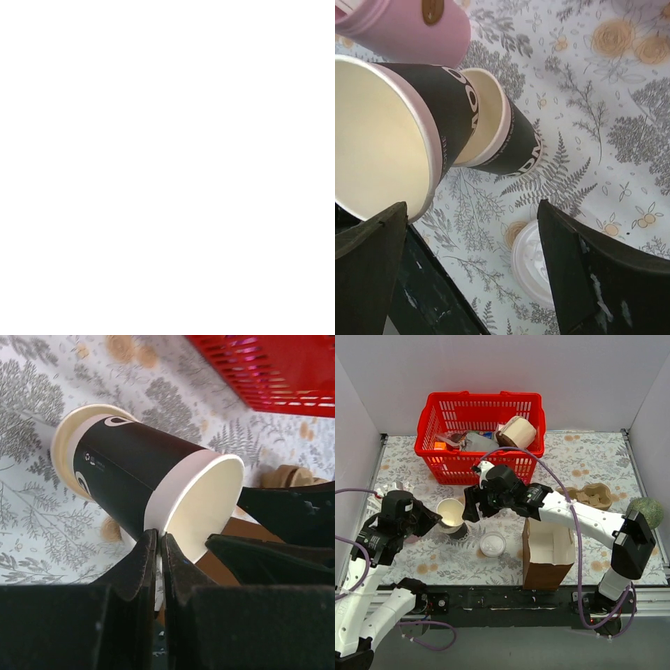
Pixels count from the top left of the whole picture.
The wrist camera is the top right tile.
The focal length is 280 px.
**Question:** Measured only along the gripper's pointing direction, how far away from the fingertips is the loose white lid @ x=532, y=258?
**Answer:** 40 mm.

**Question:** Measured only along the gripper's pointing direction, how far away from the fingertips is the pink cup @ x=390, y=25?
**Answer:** 194 mm.

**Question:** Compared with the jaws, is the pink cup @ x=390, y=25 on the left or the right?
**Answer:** Left.

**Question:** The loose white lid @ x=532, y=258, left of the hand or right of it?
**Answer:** Right.

